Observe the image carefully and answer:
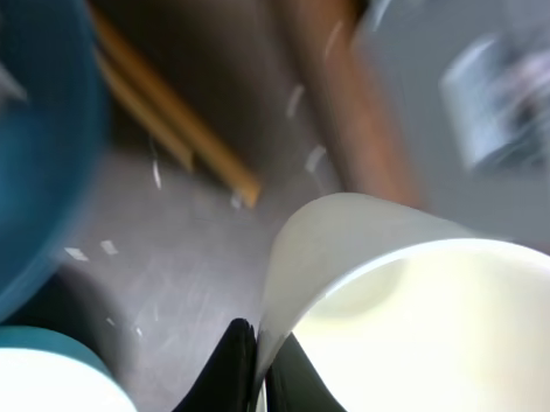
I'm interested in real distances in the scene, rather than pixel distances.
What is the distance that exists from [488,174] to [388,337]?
12.6cm

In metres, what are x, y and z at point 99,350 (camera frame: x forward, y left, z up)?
(0.185, 0.088, -0.073)

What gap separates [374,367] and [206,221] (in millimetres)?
110

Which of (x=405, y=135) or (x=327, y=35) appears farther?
(x=405, y=135)

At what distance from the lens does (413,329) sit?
12.4cm

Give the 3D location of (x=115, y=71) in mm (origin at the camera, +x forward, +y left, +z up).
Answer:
(168, 73, 61)

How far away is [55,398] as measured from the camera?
151mm

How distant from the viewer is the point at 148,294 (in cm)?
19.1

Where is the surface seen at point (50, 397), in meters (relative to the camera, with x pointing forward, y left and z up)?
(0.151, 0.093, -0.080)

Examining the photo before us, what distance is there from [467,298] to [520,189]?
152 mm

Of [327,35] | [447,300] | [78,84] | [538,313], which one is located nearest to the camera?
[538,313]

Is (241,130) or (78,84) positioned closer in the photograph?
(78,84)

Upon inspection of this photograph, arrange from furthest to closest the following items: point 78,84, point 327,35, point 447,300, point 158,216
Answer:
point 327,35
point 158,216
point 78,84
point 447,300

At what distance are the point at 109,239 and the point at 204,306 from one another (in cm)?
6.2

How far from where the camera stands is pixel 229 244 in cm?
20.5

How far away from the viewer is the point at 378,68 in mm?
227

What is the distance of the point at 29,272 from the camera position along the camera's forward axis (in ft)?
0.54

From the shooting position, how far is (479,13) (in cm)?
16.7

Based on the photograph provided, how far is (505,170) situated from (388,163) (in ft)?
0.20

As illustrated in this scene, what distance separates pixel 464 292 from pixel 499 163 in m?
0.12

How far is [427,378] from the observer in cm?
11.7

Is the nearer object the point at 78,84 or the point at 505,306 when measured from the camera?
the point at 505,306

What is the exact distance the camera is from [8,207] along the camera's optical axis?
15.7cm
